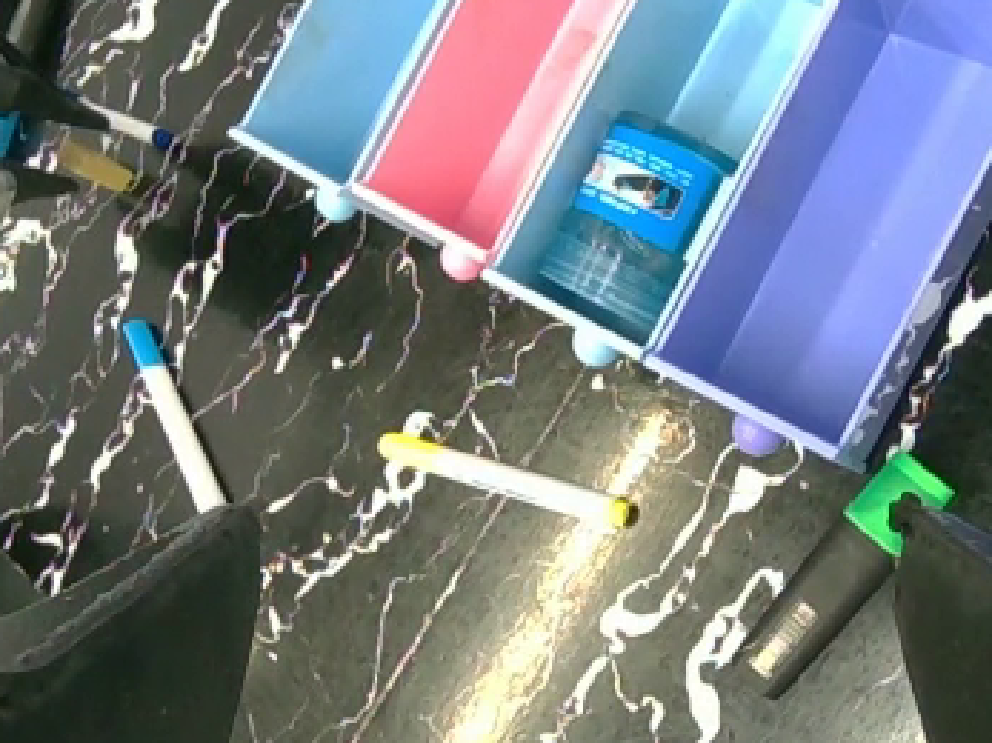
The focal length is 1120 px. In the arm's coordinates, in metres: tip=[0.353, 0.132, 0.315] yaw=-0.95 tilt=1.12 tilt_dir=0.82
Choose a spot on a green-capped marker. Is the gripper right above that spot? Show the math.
Green-capped marker: at (850, 561)
Where the gripper would land: (881, 594)
Offset right in the image ≈ -0.008 m
Offset up in the image ≈ 0.012 m
Image right, in the arm's axes = (cos(yaw), sin(yaw)) = (cos(-0.95), sin(-0.95)) = (0.582, -0.813)
Image up, in the arm's axes = (-sin(yaw), cos(yaw)) = (0.813, 0.582)
Move = offset right · image right + offset up · image up = -0.008 · (0.582, -0.813) + 0.012 · (0.813, 0.582) = (0.005, 0.013) m
Goal = tip + move = (0.353, 0.132) + (0.005, 0.013) = (0.358, 0.145) m
Length of the move = √(0.005² + 0.013²) = 0.014 m
Lined up (within 0.02 m)? 0.014 < 0.02, so yes
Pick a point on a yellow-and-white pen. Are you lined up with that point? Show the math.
Yellow-and-white pen: at (475, 472)
Where the gripper would land: (881, 594)
Offset right in the image ≈ -0.171 m
Offset up in the image ≈ 0.056 m
Image right, in the arm's axes = (cos(yaw), sin(yaw)) = (cos(-0.95), sin(-0.95)) = (0.582, -0.813)
Image up, in the arm's axes = (-sin(yaw), cos(yaw)) = (0.813, 0.582)
Move = offset right · image right + offset up · image up = -0.171 · (0.582, -0.813) + 0.056 · (0.813, 0.582) = (-0.054, 0.172) m
Goal = tip + move = (0.353, 0.132) + (-0.054, 0.172) = (0.299, 0.304) m
Length of the move = √((-0.054)² + 0.172²) = 0.180 m
Lined up (within 0.02 m)? 0.180 ≥ 0.02, so no
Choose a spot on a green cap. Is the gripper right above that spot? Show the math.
Green cap: at (901, 475)
Where the gripper would land: (881, 594)
Offset right in the image ≈ 0.012 m
Offset up in the image ≈ 0.043 m
Image right, in the arm's axes = (cos(yaw), sin(yaw)) = (cos(-0.95), sin(-0.95)) = (0.582, -0.813)
Image up, in the arm's axes = (-sin(yaw), cos(yaw)) = (0.813, 0.582)
Move = offset right · image right + offset up · image up = 0.012 · (0.582, -0.813) + 0.043 · (0.813, 0.582) = (0.042, 0.015) m
Goal = tip + move = (0.353, 0.132) + (0.042, 0.015) = (0.395, 0.147) m
Length of the move = √(0.042² + 0.015²) = 0.045 m
Lined up (within 0.02 m)? 0.045 ≥ 0.02, so no
